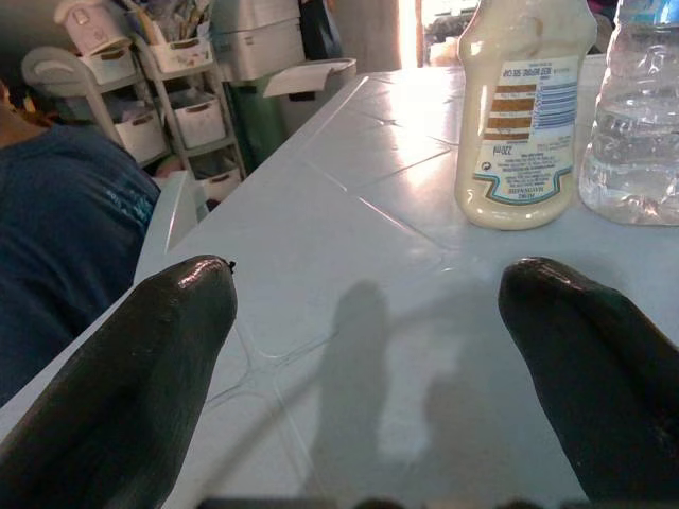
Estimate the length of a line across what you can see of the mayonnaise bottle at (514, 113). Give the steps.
Actual size ≈ 5.3 cm
Edge pixels: (463, 111), (576, 116)
Size in the image = √((576 - 463)² + (116 - 111)²) = 113 px
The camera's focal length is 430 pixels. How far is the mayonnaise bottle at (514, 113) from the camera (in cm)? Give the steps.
Depth = focal length × actual size / size in the image = 430 × 5.3 / 113 = 20.2 cm
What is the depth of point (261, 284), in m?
0.221
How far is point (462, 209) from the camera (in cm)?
24.0
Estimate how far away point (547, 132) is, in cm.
20.3
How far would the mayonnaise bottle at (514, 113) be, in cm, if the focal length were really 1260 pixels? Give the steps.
Depth = focal length × actual size / size in the image = 1260 × 5.3 / 113 = 59.1 cm
